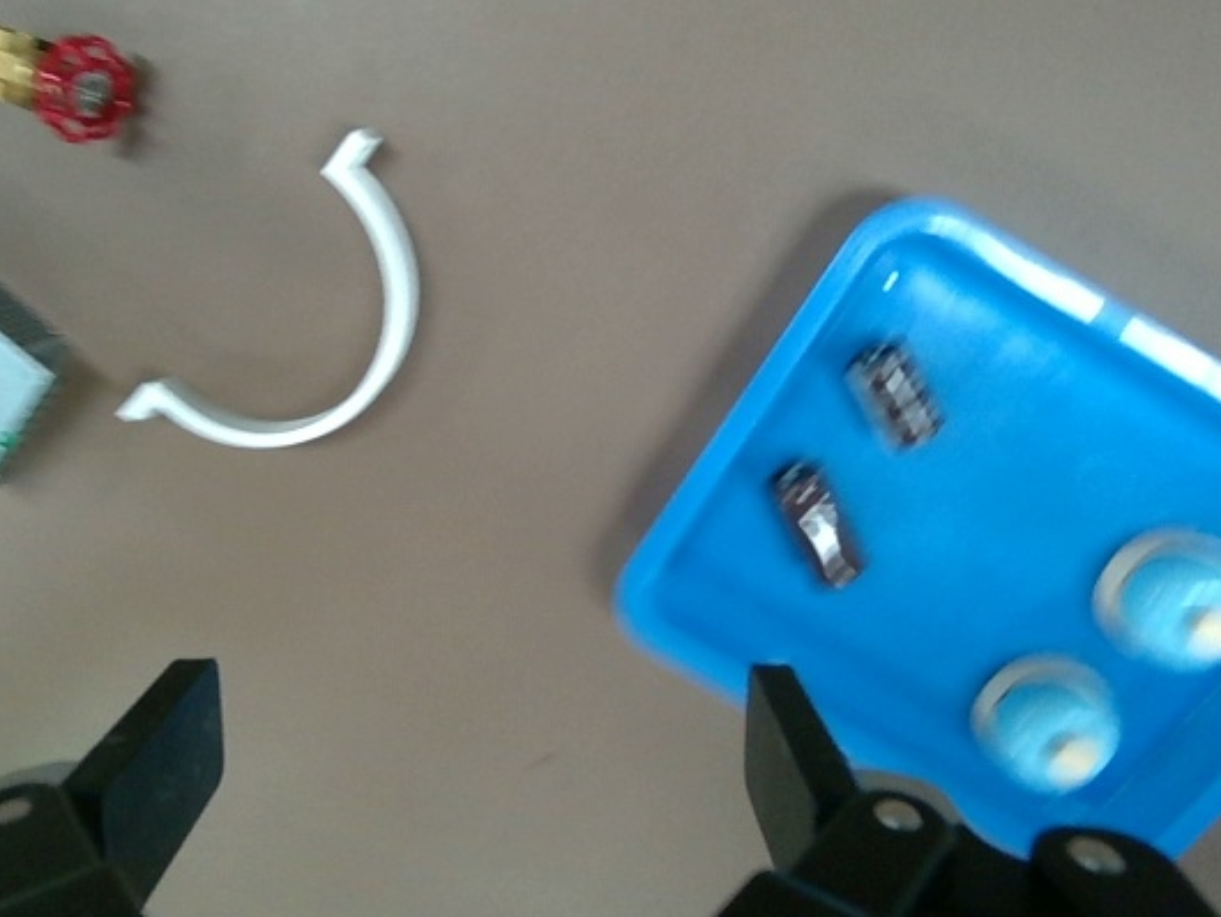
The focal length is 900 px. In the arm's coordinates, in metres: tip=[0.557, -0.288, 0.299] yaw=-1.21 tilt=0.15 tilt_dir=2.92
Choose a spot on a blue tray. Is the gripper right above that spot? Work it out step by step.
Blue tray: pixel (1097, 432)
Spot straight below the gripper: (569, 366)
Offset right in the picture ~ 0.265 m
Offset up in the picture ~ -0.032 m
Picture right, in the arm's axes = (cos(yaw), sin(yaw)) = (cos(-1.21), sin(-1.21)) = (0.353, -0.936)
Picture up, in the arm's axes = (-sin(yaw), cos(yaw)) = (0.936, 0.353)
Move = offset right * picture right + offset up * picture up = 0.265 * (0.353, -0.936) + (-0.032) * (0.936, 0.353) = (0.064, -0.259) m
Target = tip + move = (0.557, -0.288) + (0.064, -0.259) = (0.621, -0.547) m
Length of the move = sqrt(0.064**2 + (-0.259)**2) = 0.267 m
Lined up (within 0.02 m)? 0.267 >= 0.02, so no
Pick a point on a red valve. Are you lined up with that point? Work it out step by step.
Red valve: pixel (84, 77)
Spot straight below the gripper: (569, 366)
Offset right in the picture ~ -0.224 m
Offset up in the picture ~ 0.145 m
Picture right, in the arm's axes = (cos(yaw), sin(yaw)) = (cos(-1.21), sin(-1.21)) = (0.353, -0.936)
Picture up, in the arm's axes = (-sin(yaw), cos(yaw)) = (0.936, 0.353)
Move = offset right * picture right + offset up * picture up = -0.224 * (0.353, -0.936) + 0.145 * (0.936, 0.353) = (0.057, 0.261) m
Target = tip + move = (0.557, -0.288) + (0.057, 0.261) = (0.614, -0.027) m
Length of the move = sqrt(0.057**2 + 0.261**2) = 0.267 m
Lined up (within 0.02 m)? 0.267 >= 0.02, so no
